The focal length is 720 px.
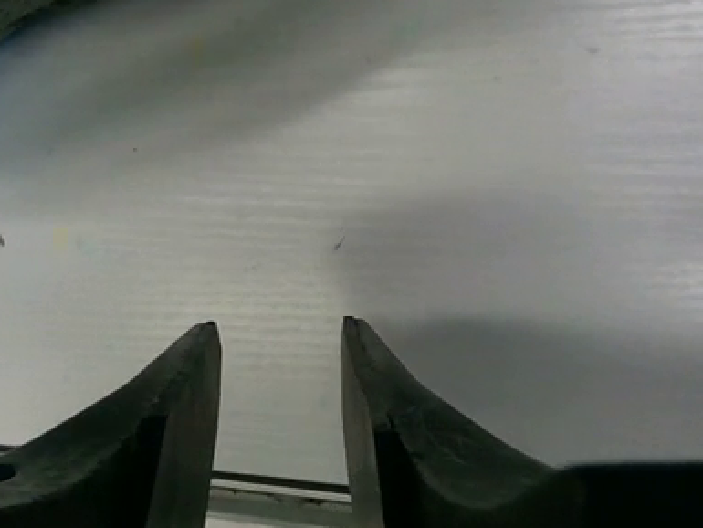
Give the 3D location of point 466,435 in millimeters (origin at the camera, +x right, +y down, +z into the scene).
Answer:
(14, 21, 90)

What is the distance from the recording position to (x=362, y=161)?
182 mm

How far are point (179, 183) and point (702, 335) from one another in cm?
13.5

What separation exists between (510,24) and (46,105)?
131mm

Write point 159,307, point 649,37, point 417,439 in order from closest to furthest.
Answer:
point 417,439
point 649,37
point 159,307

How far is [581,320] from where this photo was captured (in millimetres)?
175

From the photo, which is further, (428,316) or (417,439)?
(428,316)

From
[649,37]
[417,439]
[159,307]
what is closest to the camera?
[417,439]

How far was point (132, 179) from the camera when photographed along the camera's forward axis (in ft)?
0.658

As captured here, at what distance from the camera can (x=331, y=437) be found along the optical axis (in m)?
0.197

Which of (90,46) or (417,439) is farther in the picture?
(90,46)

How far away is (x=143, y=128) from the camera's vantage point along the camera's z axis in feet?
0.647

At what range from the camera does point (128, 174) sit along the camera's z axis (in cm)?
20.0

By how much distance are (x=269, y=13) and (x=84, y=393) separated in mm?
125

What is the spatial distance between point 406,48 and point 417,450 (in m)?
0.118

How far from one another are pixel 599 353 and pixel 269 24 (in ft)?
0.377

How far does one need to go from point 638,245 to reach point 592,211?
1.3cm

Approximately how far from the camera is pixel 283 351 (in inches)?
7.74

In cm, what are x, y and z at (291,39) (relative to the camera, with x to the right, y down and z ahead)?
(-1.5, -5.7, 18.2)

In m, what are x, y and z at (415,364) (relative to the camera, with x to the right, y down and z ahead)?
(0.016, 0.026, 0.188)

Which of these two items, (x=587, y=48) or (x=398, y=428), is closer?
(x=398, y=428)

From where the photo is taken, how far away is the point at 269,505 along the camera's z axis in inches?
8.08

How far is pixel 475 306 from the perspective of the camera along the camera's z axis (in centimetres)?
18.1
